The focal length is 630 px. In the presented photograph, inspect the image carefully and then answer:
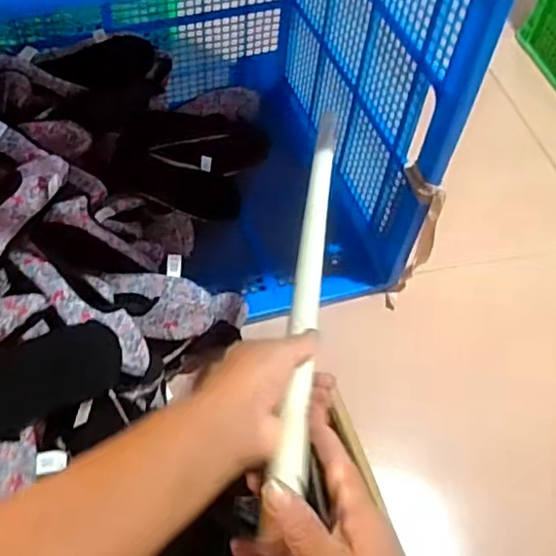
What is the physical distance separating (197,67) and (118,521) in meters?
1.031

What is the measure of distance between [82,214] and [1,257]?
12.6 cm

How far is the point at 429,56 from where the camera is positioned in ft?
2.620

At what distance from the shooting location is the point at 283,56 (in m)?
1.244

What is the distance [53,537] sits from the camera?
328 millimetres

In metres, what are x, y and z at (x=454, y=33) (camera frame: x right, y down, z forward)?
(0.203, -0.290, 0.743)

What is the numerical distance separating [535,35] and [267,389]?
1384 millimetres

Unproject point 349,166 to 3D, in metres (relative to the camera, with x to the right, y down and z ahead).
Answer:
(0.119, -0.200, 1.116)

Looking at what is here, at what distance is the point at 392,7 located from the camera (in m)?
0.853

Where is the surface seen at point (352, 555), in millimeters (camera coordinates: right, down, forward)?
(38, 152, 366)

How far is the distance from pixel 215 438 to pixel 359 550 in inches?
4.09

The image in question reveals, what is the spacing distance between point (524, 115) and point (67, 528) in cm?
135.2

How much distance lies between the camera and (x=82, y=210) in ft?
2.728

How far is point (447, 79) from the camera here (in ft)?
2.546

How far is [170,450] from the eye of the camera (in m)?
0.384

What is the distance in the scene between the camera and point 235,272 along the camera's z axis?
3.653 feet

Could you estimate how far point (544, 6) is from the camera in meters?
1.457
